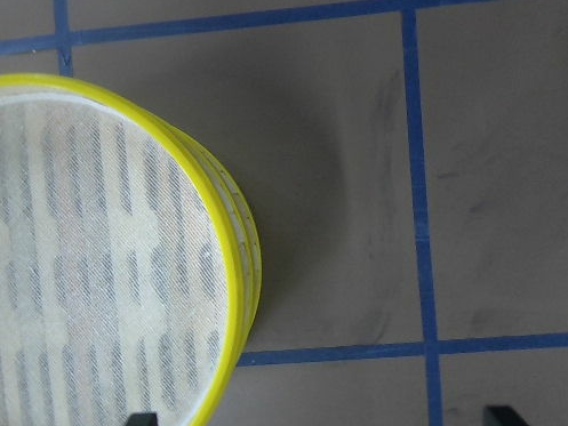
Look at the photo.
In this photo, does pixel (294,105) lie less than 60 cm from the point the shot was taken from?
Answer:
Yes
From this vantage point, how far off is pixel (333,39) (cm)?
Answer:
Around 36.4 cm.
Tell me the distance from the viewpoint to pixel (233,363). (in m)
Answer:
0.258 m or so.
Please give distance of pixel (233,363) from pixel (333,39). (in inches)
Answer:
Close to 9.0 in.
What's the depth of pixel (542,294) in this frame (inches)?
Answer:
14.4 in from the camera.
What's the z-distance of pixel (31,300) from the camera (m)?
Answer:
0.295 m from the camera.
